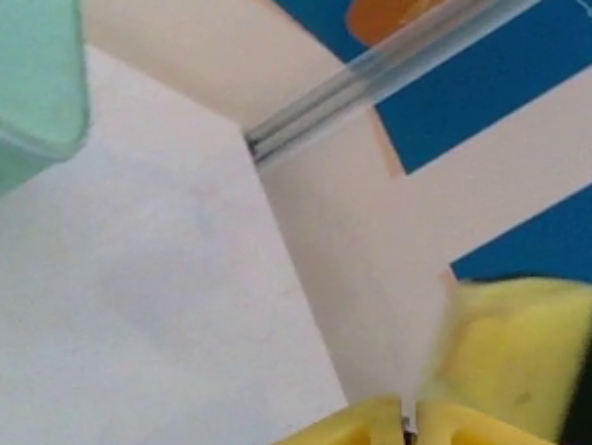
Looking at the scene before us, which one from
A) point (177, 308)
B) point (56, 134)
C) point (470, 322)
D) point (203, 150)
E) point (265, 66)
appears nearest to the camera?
point (470, 322)

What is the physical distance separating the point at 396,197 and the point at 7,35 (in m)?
0.522

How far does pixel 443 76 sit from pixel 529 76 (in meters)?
0.098

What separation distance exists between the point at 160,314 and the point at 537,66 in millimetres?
481

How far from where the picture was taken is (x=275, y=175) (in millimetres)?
954

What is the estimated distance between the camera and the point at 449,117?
864 mm

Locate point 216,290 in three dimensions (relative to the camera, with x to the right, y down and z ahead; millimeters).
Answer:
(-62, 53, 669)

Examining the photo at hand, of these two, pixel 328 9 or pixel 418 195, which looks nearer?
pixel 328 9

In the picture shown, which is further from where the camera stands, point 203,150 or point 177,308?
point 203,150

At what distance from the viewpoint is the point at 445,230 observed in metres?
0.839

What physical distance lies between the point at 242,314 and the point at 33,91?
0.314 m

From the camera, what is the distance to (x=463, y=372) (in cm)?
17.3

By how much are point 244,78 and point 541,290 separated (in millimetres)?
687

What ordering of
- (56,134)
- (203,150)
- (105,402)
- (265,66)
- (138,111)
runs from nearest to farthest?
(56,134), (105,402), (138,111), (203,150), (265,66)

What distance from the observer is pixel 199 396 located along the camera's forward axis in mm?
574

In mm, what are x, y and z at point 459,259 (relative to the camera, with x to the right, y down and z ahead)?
(169, 38, 825)

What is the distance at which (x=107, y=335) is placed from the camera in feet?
1.724

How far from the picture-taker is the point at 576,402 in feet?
0.683

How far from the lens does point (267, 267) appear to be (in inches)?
30.27

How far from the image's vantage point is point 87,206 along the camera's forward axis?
577 mm

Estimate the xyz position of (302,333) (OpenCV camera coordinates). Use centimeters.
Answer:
(0.8, 10.0, 76.0)

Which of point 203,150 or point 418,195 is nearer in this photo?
point 203,150

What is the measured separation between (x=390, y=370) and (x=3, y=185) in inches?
19.89
